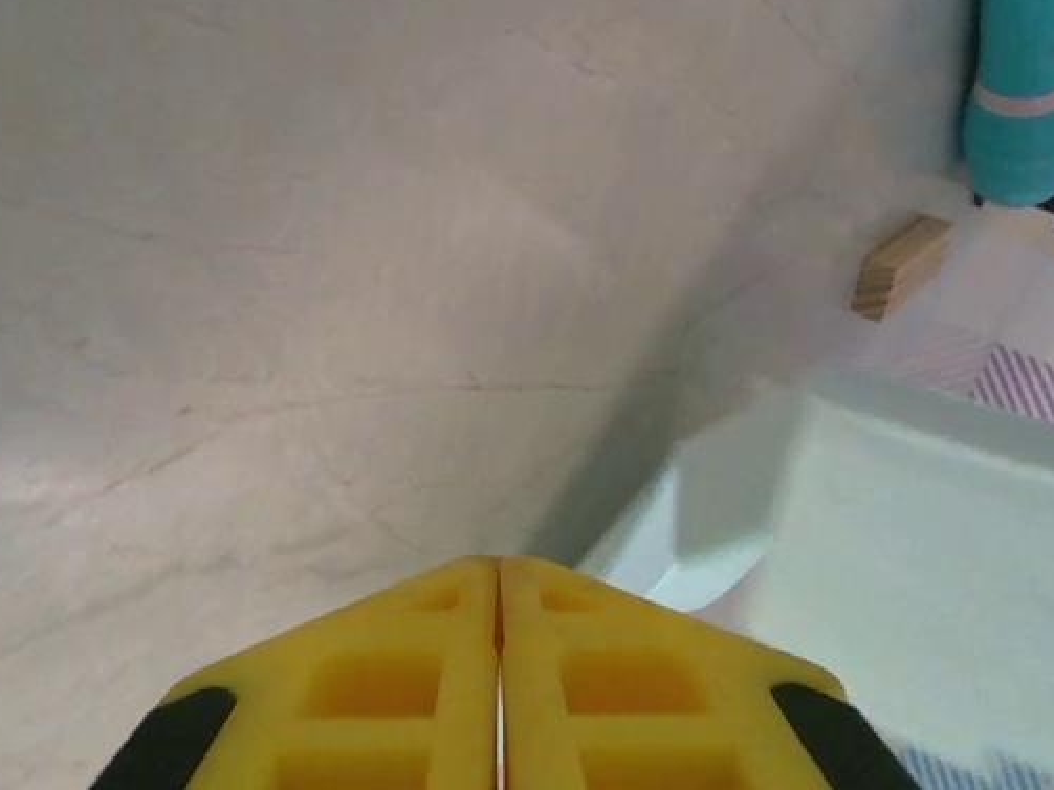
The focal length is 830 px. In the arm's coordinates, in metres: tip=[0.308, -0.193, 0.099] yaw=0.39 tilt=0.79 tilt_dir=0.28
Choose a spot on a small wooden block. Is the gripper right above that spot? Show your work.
Small wooden block: pixel (899, 265)
Spot straight below the gripper: (174, 332)
Offset right in the picture ≈ 0.298 m
Offset up in the picture ≈ -0.095 m (as if seen from straight overhead; perspective puts the point's pixel above the landing spot)
Picture right, in the arm's axes = (cos(yaw), sin(yaw)) = (cos(0.39), sin(0.39)) = (0.925, 0.380)
Picture up, in the arm's axes = (-sin(yaw), cos(yaw)) = (-0.380, 0.925)
Move = offset right · picture right + offset up · picture up = 0.298 · (0.925, 0.380) + (-0.095) · (-0.380, 0.925) = (0.312, 0.025) m
Target = tip + move = (0.308, -0.193) + (0.312, 0.025) = (0.620, -0.168) m
Distance to move = √(0.312² + 0.025²) = 0.313 m
Lined up (within 0.02 m)? 0.313 ≥ 0.02, so no
